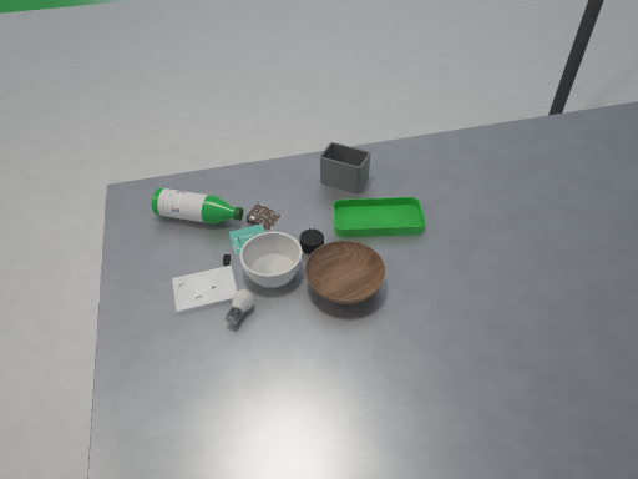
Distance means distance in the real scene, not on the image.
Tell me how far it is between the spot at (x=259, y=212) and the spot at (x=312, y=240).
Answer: 166 mm.
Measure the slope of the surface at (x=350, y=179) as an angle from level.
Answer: 90°.
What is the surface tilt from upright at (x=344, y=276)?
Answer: 90°.
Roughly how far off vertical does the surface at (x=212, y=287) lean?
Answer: 90°.
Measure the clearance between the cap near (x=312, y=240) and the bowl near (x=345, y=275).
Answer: 27 mm.
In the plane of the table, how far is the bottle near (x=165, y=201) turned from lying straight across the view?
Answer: 13°.
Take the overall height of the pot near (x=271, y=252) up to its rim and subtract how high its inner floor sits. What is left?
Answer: 49 mm.
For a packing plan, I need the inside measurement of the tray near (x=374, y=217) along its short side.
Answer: 99 mm.
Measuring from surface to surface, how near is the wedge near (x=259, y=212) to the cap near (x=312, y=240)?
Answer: 83 mm.
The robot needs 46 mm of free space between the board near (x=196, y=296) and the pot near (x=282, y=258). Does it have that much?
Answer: No.
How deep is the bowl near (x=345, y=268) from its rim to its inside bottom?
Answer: 39 mm.
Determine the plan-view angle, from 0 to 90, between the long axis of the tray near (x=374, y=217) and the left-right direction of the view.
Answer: 3°.
